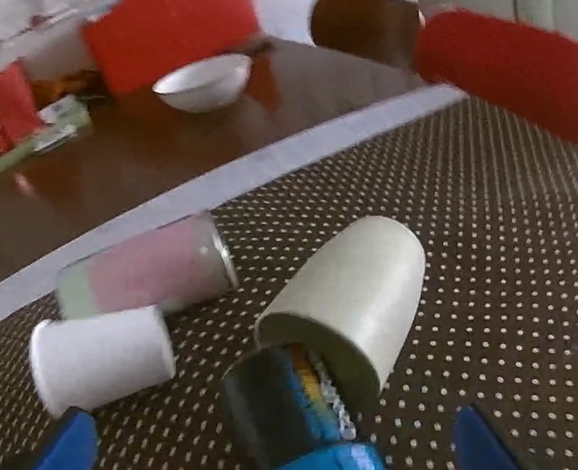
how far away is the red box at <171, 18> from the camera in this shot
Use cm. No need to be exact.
92 cm.

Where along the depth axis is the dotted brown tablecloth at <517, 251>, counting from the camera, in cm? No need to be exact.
31 cm, roughly.

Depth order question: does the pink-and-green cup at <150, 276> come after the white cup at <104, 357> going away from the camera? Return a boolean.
true

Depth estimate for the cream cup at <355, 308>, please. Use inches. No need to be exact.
Maybe 9 in.

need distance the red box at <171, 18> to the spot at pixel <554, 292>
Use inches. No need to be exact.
Roughly 38 in.

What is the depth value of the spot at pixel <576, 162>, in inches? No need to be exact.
It's roughly 15 in from the lens.

